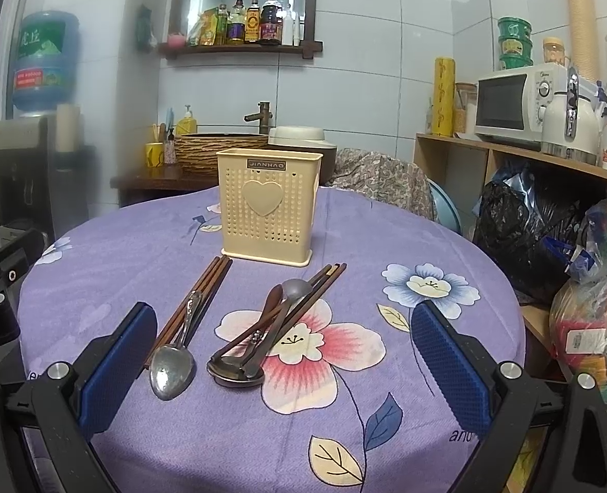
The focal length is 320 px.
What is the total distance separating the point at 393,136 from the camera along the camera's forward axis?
1428 millimetres

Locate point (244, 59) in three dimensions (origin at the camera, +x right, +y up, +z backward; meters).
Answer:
(-0.267, 0.859, -1.266)

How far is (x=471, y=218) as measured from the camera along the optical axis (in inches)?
48.09

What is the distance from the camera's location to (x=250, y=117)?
1239mm

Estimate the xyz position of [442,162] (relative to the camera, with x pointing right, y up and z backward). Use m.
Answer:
(0.712, 0.407, -1.461)

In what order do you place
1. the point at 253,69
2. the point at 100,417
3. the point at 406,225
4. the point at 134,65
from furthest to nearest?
the point at 253,69 > the point at 134,65 > the point at 406,225 > the point at 100,417

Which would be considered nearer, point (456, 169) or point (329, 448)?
point (329, 448)

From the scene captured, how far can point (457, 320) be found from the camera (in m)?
0.34

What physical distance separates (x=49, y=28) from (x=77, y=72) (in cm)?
26.1

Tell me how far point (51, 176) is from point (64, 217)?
6.97 inches

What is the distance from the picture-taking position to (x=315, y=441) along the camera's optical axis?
0.19 metres

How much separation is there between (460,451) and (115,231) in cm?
59.7

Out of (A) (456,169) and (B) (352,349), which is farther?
(A) (456,169)

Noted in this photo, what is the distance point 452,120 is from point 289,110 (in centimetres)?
74.6

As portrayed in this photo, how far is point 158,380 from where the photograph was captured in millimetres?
223

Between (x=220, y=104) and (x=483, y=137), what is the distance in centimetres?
115.9

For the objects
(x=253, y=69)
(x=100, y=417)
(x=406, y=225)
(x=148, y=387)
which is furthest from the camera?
(x=253, y=69)

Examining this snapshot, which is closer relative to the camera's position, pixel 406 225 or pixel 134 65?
pixel 406 225

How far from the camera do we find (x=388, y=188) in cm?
103.5

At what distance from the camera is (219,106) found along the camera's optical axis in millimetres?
1342

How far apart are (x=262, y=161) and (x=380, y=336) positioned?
0.847 ft

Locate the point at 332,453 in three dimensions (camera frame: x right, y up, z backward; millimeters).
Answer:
(22, -143, -184)

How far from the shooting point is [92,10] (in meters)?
0.78
